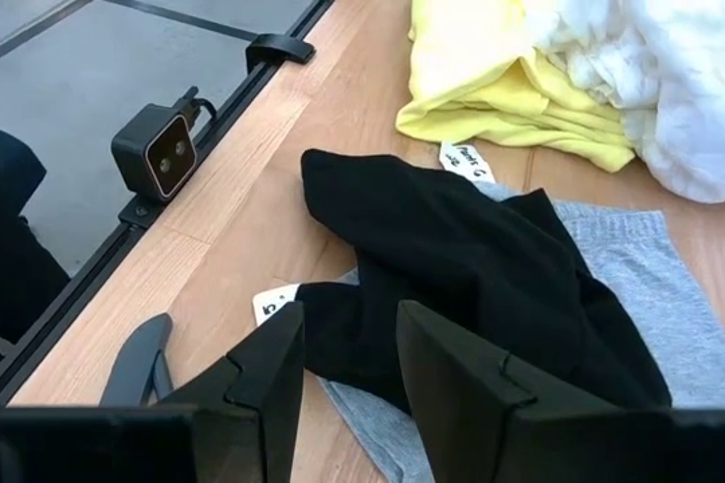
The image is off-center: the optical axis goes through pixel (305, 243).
what's the x/y/z offset of the white paper tag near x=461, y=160 from the fingertips in cm? camera axes: x forward, y left, z up
Answer: (22.4, -10.9, 8.3)
